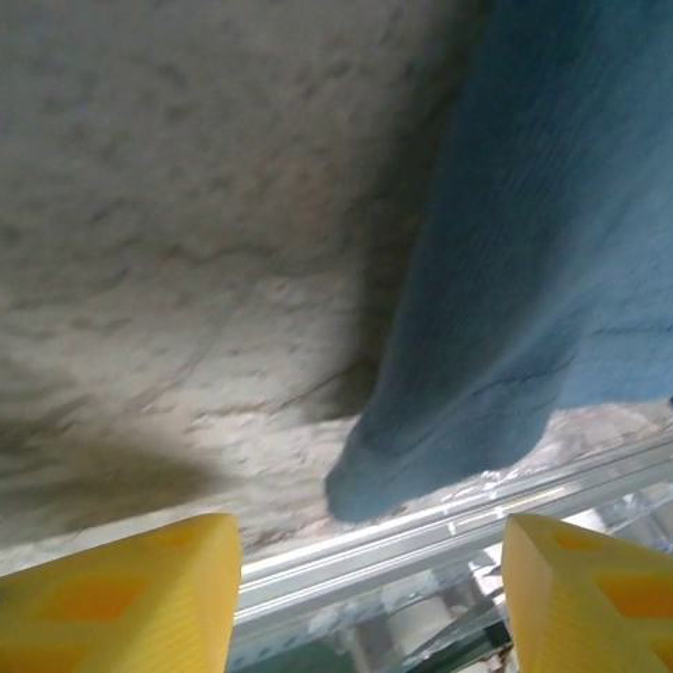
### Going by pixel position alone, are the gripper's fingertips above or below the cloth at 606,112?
Below

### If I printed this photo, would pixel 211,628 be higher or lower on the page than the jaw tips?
Lower

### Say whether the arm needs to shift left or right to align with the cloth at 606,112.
Right!

